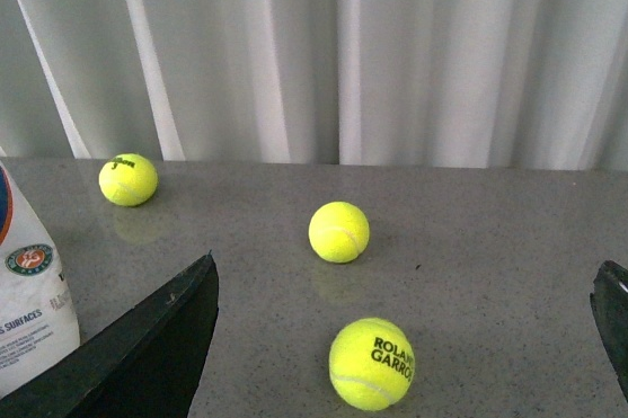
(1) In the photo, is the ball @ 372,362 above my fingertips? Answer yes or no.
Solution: No.
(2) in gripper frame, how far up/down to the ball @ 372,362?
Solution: 22.0 cm down.
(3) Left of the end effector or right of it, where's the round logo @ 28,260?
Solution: Left.
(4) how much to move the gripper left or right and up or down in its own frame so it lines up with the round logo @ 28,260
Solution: 25.1 cm to the left, 15.0 cm down.
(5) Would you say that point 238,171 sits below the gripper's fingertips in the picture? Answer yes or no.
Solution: No.
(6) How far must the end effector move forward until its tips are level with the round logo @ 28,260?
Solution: 17.0 cm.
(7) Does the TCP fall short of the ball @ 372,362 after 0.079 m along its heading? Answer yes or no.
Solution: Yes.
